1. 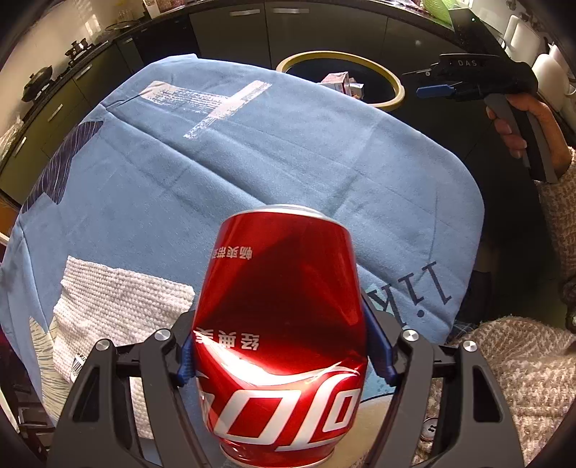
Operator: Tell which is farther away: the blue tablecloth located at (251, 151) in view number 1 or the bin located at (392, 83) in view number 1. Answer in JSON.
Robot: {"result": "bin"}
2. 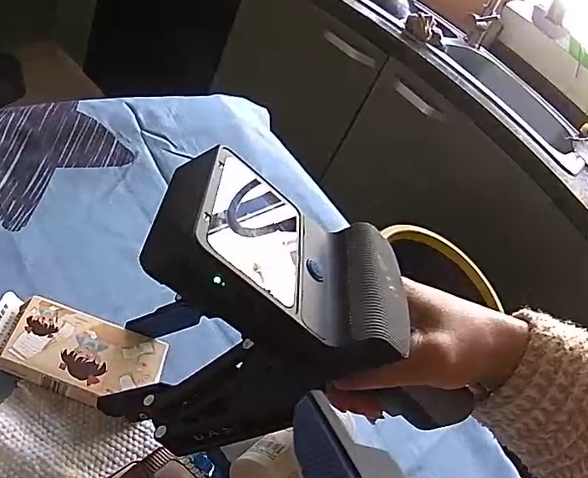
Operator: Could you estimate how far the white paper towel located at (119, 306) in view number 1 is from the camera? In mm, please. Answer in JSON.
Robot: {"result_mm": 133}
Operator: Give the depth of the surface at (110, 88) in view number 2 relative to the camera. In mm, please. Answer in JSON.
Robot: {"result_mm": 1588}
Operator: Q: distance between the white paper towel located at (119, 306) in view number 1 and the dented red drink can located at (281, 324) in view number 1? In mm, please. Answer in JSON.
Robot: {"result_mm": 146}
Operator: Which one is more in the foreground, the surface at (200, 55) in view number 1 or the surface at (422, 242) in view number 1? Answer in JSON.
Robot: {"result": "surface at (422, 242) in view number 1"}
